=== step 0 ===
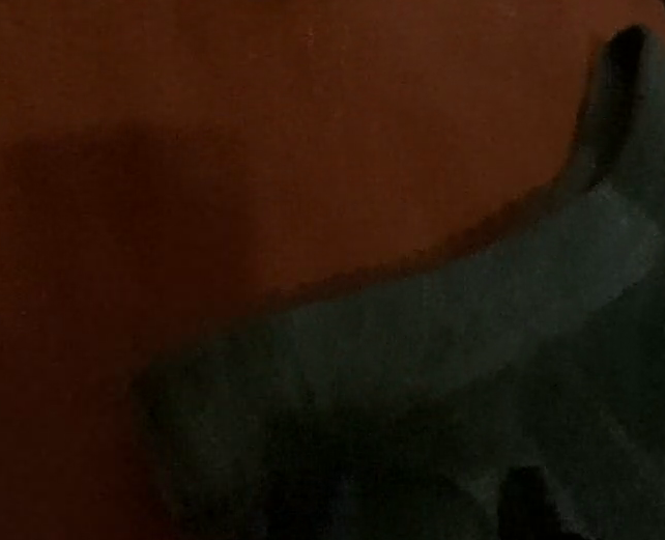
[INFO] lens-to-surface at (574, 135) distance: 0.293 m.
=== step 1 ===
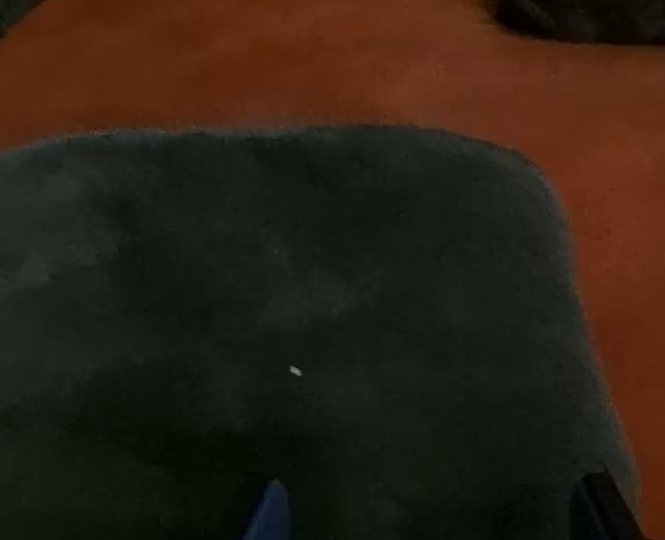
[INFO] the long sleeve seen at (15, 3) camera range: 0.539 m.
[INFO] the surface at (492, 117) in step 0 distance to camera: 0.283 m.
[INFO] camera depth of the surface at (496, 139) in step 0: 0.276 m.
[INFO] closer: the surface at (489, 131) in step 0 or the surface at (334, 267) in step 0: The surface at (334, 267) in step 0.
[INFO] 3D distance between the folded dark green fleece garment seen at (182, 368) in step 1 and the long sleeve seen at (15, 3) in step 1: 0.546 m.
